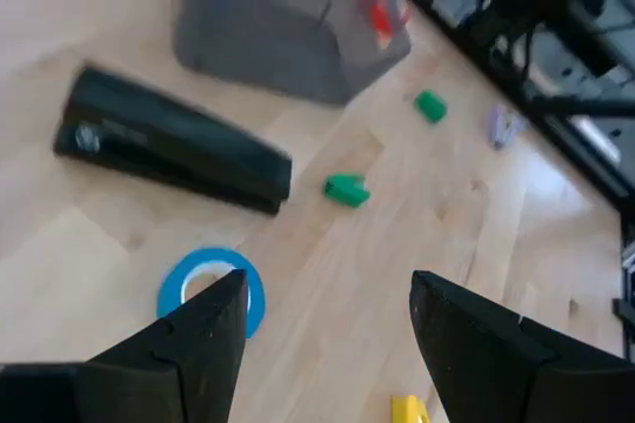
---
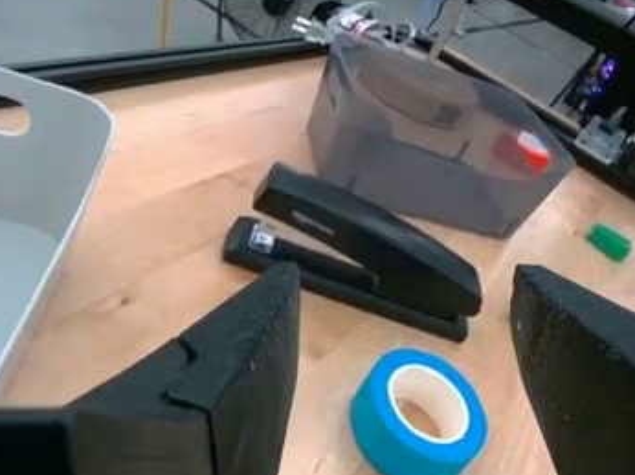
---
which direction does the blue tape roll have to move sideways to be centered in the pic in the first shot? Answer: right
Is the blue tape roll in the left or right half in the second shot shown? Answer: right
